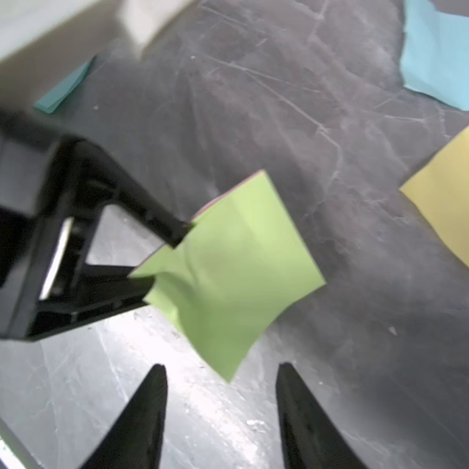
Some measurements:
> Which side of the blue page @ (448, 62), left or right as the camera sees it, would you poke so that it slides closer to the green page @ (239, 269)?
right
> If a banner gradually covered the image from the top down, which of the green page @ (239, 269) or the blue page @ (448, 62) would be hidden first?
the blue page
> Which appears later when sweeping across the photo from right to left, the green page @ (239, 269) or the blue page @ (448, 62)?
the green page
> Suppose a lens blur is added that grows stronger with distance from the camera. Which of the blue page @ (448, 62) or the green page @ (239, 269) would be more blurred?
the blue page
